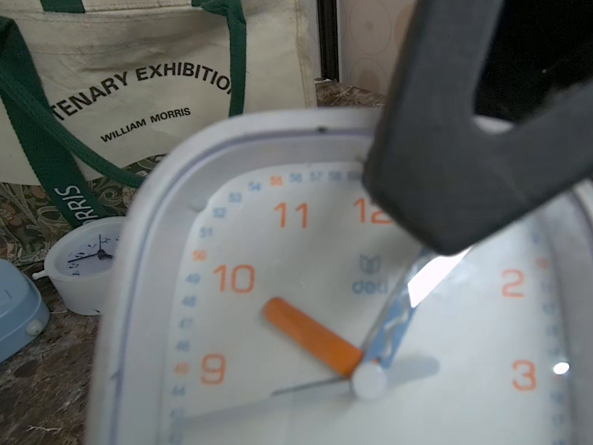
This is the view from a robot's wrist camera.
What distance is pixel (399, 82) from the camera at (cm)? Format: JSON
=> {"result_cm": 4.4}
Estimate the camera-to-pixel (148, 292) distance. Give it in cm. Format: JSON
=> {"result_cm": 6.7}
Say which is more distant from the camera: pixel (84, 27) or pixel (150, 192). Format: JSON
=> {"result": "pixel (84, 27)"}
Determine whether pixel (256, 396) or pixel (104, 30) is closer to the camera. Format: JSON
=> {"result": "pixel (256, 396)"}
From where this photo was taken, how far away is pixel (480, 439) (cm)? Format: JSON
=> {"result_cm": 5.2}
